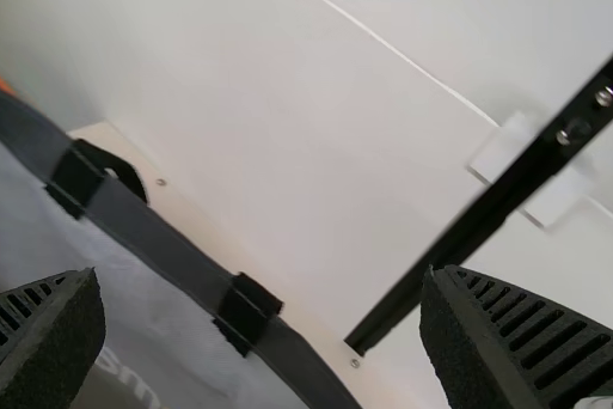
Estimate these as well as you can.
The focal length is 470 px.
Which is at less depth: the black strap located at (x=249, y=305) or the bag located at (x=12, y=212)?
The black strap.
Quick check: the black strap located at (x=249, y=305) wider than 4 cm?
No.
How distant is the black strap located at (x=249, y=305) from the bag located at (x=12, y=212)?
15.9 cm.
